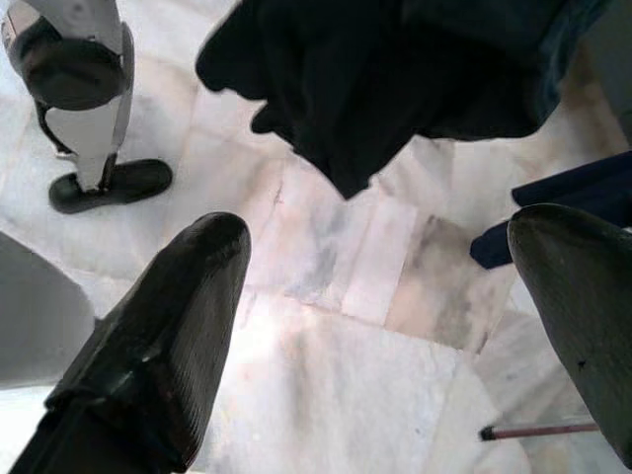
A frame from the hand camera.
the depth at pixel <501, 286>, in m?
It's roughly 0.987 metres from the lens.
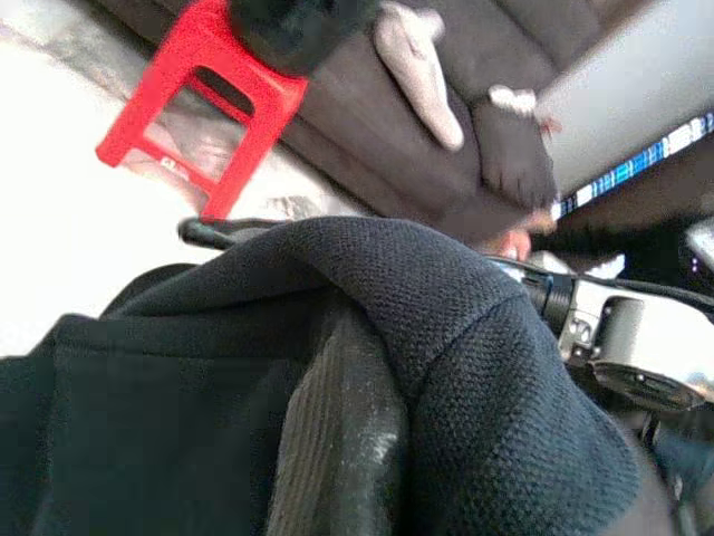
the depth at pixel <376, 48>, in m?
It's roughly 1.232 metres from the lens.
